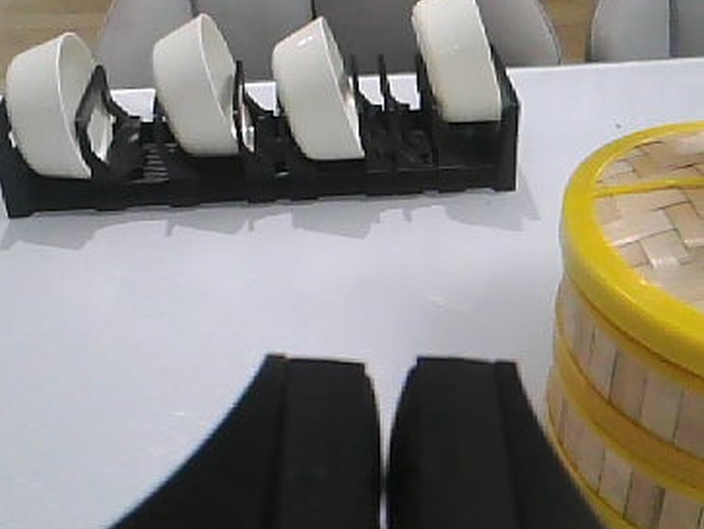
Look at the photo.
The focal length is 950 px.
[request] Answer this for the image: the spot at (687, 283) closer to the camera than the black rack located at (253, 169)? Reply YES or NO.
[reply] YES.
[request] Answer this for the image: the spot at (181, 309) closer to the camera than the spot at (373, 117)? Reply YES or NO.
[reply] YES.
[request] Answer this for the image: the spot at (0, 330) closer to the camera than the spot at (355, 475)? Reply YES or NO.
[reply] NO.
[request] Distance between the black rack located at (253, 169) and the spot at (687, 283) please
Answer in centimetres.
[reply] The black rack located at (253, 169) and the spot at (687, 283) are 40.9cm apart.
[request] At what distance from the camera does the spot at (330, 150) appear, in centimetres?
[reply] The spot at (330, 150) has a depth from the camera of 74.6cm.
